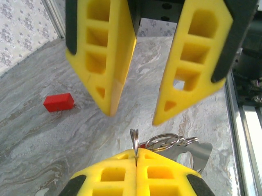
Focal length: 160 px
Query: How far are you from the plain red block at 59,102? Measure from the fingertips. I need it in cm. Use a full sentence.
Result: The straight-line distance between the gripper tips and the plain red block at 59,102 is 33.3 cm.
